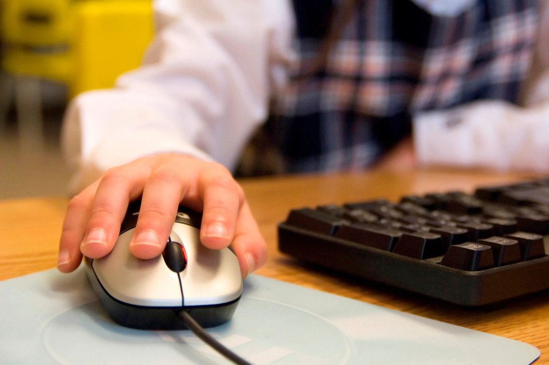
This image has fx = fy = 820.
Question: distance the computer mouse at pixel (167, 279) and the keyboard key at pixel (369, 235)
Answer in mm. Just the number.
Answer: 102

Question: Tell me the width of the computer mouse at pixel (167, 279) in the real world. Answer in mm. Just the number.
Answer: 60

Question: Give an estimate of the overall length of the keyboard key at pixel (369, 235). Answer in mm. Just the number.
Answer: 28

